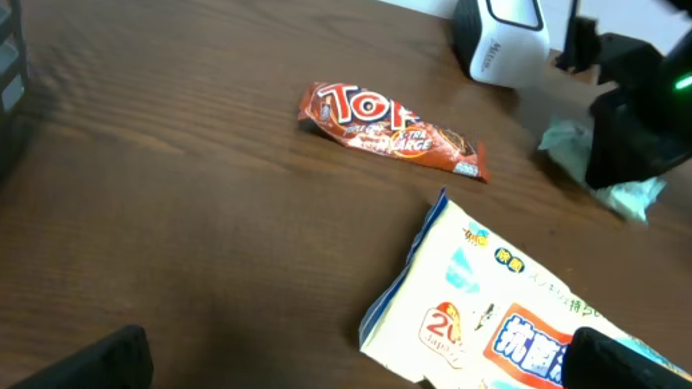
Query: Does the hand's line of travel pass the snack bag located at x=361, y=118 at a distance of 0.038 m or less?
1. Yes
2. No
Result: 1
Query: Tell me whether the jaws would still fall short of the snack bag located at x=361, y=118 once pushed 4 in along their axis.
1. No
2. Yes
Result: 2
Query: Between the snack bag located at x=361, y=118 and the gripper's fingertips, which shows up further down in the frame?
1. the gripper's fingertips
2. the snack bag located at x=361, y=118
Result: 1
